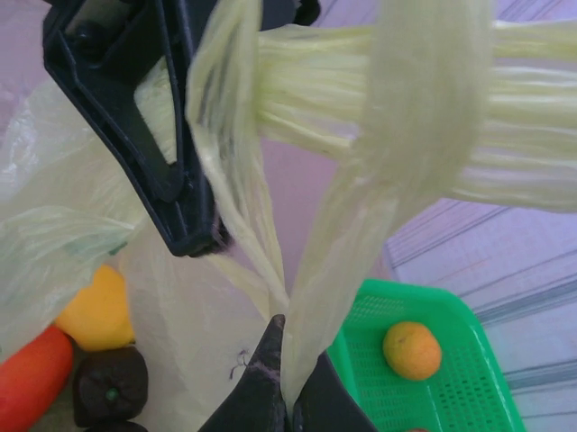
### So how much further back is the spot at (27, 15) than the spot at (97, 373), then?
0.180 metres

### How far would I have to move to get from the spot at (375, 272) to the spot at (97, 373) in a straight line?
0.428 metres

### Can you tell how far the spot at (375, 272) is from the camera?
0.586 metres

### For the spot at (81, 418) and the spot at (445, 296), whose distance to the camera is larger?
the spot at (445, 296)

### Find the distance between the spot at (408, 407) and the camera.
0.463 metres

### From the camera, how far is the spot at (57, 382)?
0.271 metres

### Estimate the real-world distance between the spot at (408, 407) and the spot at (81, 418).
0.384 metres

